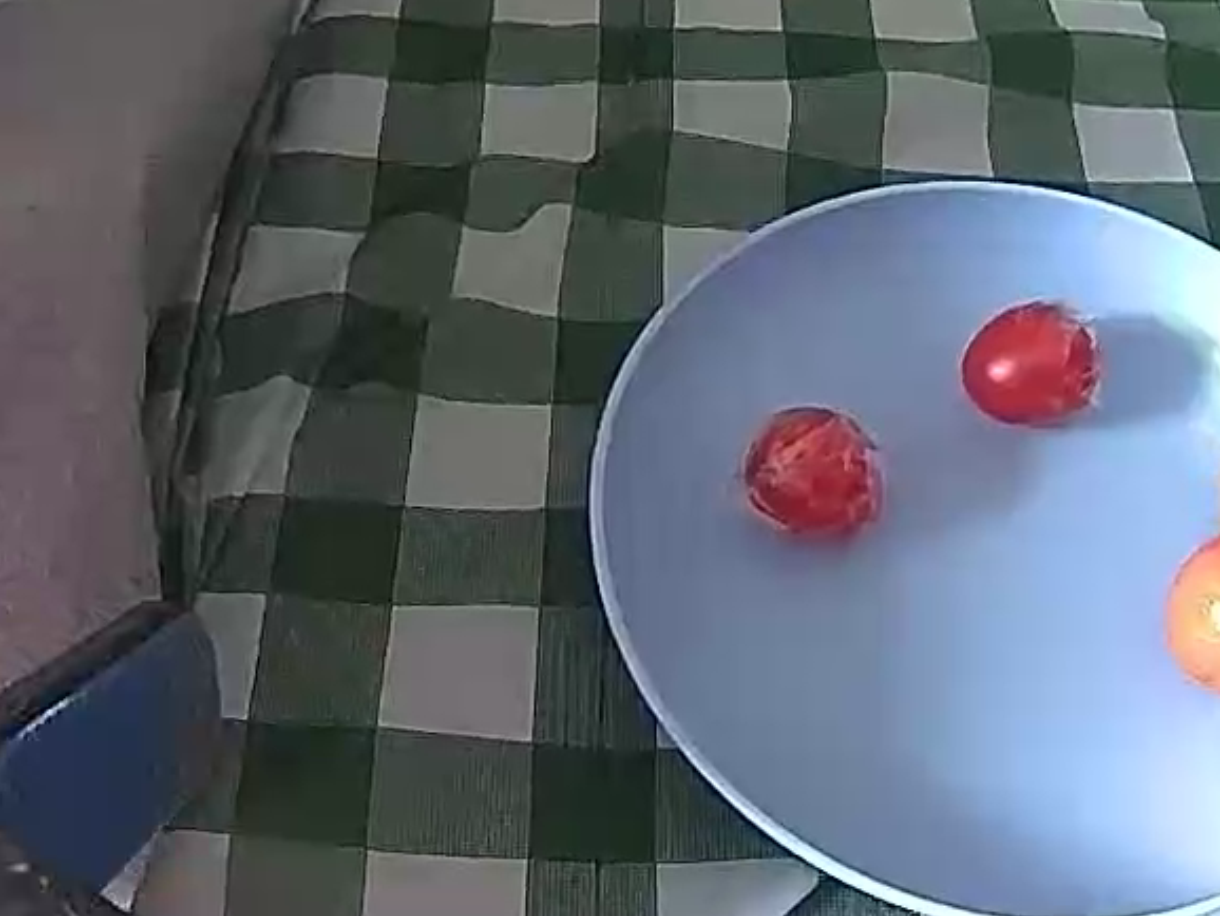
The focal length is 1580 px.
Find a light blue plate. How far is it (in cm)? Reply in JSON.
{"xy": [942, 703], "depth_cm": 32.8}
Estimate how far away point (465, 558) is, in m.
0.342
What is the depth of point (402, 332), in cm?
37.9
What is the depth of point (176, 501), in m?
0.338
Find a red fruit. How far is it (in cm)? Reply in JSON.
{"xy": [1035, 361], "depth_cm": 36.6}
